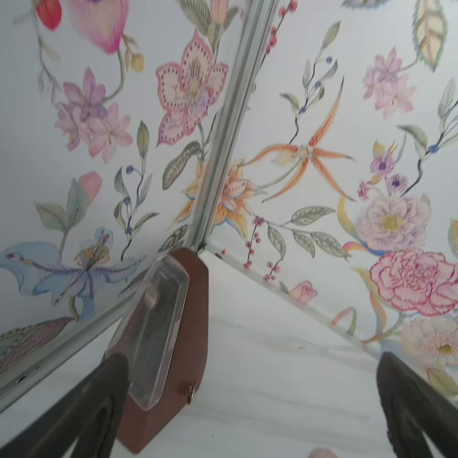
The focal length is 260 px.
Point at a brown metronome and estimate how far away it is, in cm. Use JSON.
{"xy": [161, 337], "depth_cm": 23.6}
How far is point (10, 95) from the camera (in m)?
0.213
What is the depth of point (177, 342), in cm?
24.6
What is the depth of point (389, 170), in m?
0.454
